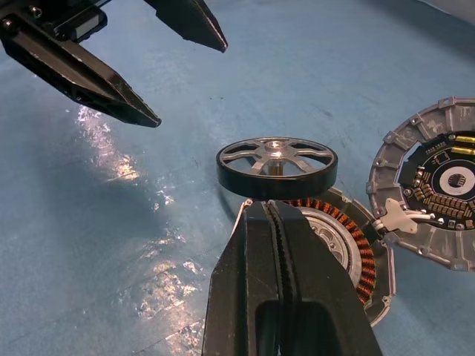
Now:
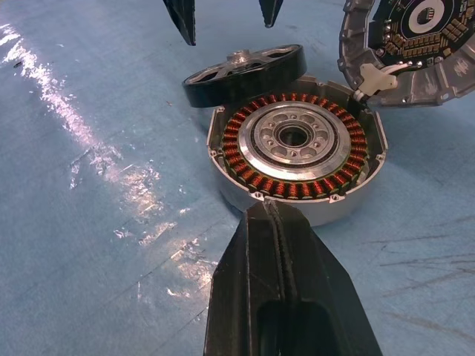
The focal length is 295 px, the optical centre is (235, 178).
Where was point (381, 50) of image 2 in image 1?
[409, 191]
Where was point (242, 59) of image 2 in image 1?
[278, 154]
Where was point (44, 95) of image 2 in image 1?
[80, 118]
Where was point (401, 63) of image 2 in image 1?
[424, 212]
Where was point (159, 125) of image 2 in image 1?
[182, 186]
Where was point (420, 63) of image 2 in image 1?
[442, 220]
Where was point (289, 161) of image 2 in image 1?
hidden
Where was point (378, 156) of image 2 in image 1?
[384, 298]
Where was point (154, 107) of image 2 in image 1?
[181, 164]
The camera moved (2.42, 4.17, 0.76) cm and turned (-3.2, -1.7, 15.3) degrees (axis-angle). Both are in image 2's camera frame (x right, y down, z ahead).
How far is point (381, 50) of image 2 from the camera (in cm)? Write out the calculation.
Match in image 1: (409, 191)
Lens distortion: small
Corrected for the turn = (409, 191) rotated by (3.2, 1.7, -15.3) degrees = (417, 126)
Shift in y = 126 - 50 = 76 px
Pixels from centre = 126 - 178 = -52 px
Depth = (focal length * move down - pixels from centre * move ahead) / shift = (295 * 4.17 - (-52) * 0.76) / 76 = (1230.15 - (-39.52)) / 76 = 1269.67 / 76 = 16.7 cm
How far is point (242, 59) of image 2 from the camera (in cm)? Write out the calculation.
Match in image 1: (278, 154)
Lens distortion: small
Corrected for the turn = (278, 154) rotated by (3.2, 1.7, -15.3) degrees = (277, 126)
Shift in y = 126 - 59 = 67 px
Pixels from centre = 126 - 178 = -52 px
Depth = (focal length * move down - pixels from centre * move ahead) / shift = (295 * 4.17 - (-52) * 0.76) / 67 = (1230.15 - (-39.52)) / 67 = 1269.67 / 67 = 19.0 cm
